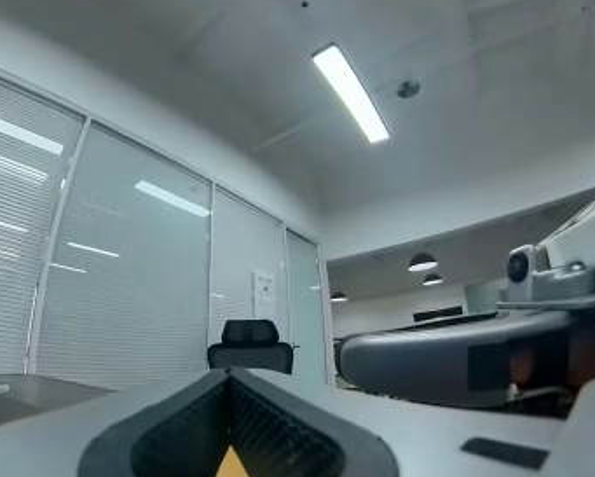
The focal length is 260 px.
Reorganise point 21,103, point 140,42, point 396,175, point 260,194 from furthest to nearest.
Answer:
point 396,175
point 260,194
point 140,42
point 21,103

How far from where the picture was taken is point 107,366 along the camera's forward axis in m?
1.01

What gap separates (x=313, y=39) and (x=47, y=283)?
2.81 metres

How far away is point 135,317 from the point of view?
1.21 m

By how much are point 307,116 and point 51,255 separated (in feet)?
9.61

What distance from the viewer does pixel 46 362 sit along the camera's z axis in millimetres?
755

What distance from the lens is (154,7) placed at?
154.7 centimetres

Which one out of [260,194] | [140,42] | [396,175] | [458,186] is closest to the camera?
[140,42]

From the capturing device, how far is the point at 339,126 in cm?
324.8

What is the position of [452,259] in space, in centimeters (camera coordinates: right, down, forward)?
(355.5, 47.4, 597.2)

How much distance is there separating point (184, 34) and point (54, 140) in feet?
5.28

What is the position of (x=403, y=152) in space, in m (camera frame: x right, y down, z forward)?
(1.526, -1.170, 3.684)

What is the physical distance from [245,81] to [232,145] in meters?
0.73

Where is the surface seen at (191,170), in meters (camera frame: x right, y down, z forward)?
(-0.785, -0.523, 1.836)

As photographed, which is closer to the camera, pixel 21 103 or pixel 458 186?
pixel 21 103

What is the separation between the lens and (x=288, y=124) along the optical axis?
3.08 m

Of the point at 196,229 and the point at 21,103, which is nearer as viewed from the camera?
the point at 21,103

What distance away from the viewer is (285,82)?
256.1 centimetres

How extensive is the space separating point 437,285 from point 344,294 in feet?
7.78

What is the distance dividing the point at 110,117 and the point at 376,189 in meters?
3.25

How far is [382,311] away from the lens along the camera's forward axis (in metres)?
6.63

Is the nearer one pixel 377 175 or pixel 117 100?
pixel 117 100

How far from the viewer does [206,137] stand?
2.12m
